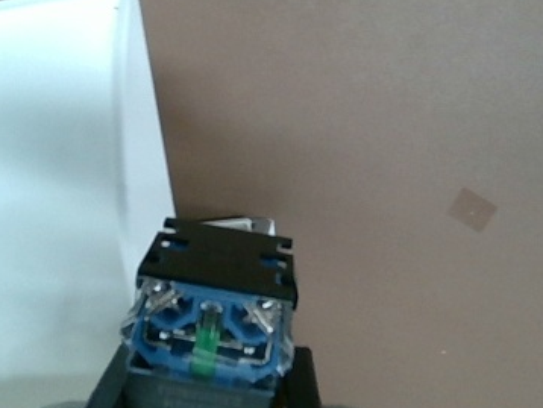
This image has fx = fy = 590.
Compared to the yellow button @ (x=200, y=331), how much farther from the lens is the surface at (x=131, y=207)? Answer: About 91 millimetres.
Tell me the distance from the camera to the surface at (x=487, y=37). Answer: Looks like 413 millimetres.
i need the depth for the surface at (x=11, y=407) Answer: Close to 281 millimetres.
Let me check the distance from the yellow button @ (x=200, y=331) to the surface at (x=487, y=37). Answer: About 362 millimetres, straight-line.
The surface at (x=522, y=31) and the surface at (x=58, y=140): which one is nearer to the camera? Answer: I'd say the surface at (x=58, y=140).
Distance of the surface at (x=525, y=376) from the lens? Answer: It's roughly 472 millimetres from the lens.
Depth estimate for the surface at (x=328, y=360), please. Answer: Close to 481 millimetres.
